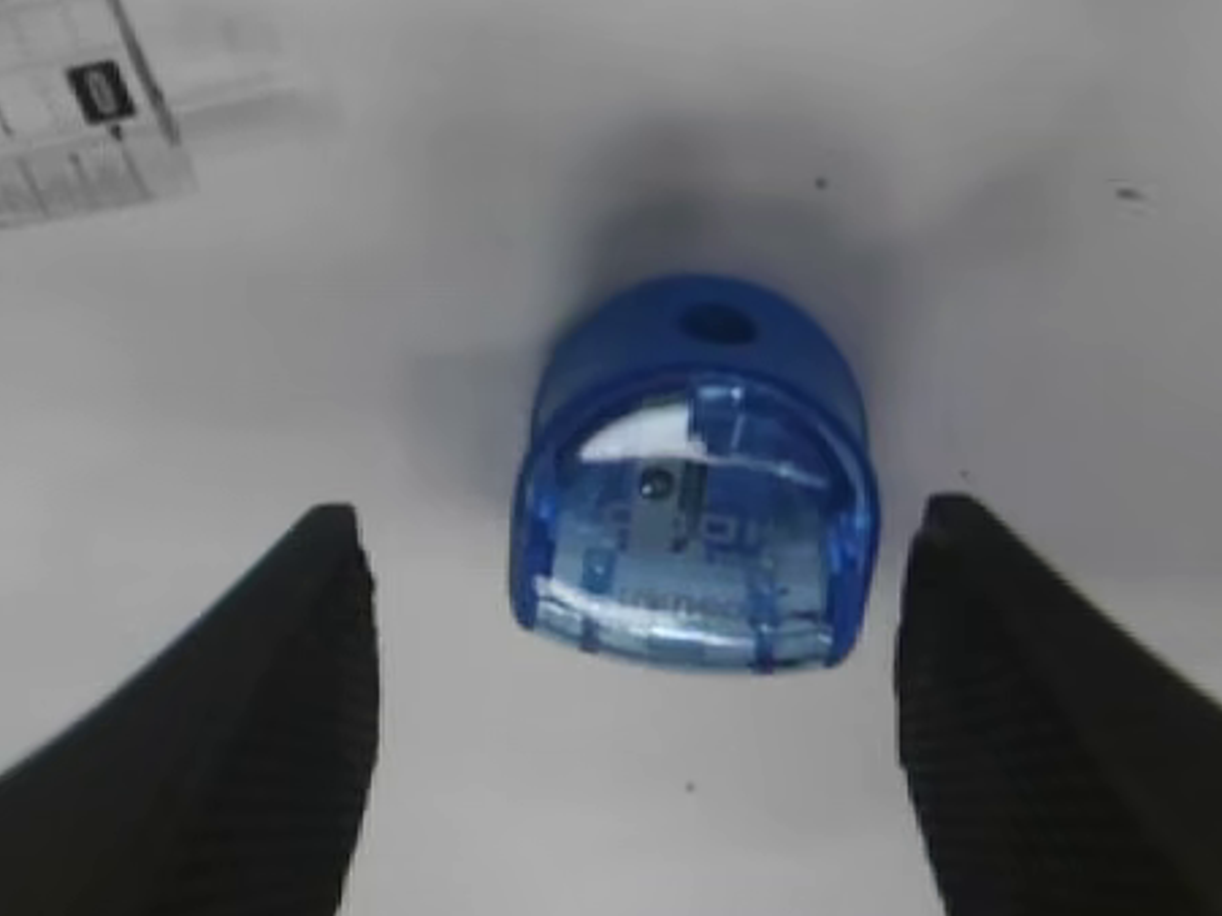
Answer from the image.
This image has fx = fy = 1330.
Operator: Test: the blue pencil sharpener width greater than 5.2cm? Yes or no?
Robot: no
